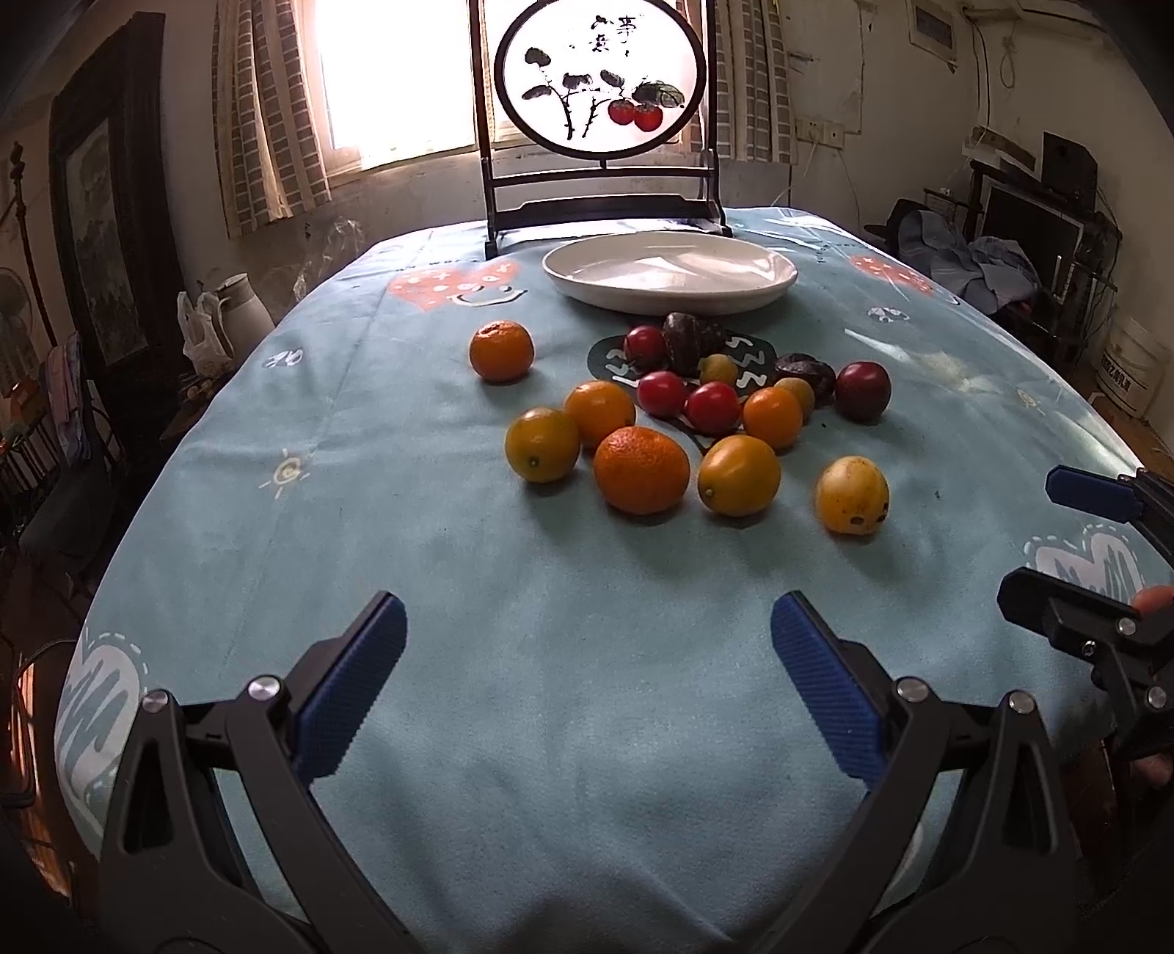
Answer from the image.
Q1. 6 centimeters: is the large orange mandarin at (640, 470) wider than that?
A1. Nope

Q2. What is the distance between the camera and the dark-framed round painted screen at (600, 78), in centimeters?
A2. 46.5 centimeters from the camera.

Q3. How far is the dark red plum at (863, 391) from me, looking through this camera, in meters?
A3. I'd say 0.245 meters.

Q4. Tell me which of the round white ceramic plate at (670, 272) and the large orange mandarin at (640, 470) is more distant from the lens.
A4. The round white ceramic plate, it's more distant.

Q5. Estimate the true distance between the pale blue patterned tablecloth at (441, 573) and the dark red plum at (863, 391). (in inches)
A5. It's about 10.4 inches.

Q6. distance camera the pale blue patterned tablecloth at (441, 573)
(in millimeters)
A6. 189 millimeters or so.

